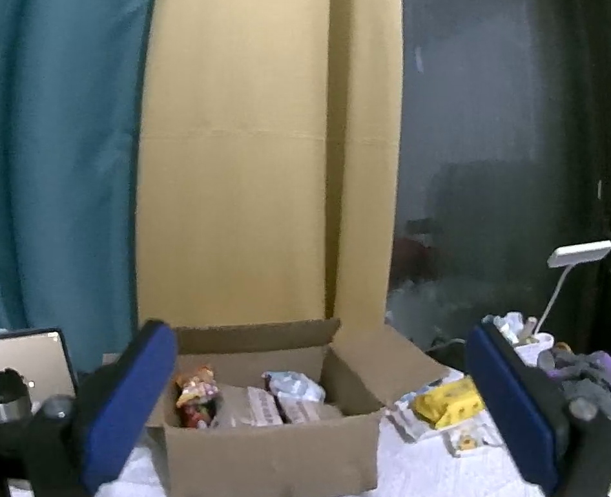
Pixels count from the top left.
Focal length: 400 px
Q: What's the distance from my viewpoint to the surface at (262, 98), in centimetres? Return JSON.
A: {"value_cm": 56.3}
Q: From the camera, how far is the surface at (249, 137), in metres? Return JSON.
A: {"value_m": 0.568}
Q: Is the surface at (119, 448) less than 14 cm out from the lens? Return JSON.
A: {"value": true}
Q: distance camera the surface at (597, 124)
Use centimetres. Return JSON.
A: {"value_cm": 91.4}
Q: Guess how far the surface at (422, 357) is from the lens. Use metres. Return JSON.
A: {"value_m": 0.556}
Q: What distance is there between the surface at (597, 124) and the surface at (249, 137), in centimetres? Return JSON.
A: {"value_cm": 104.5}
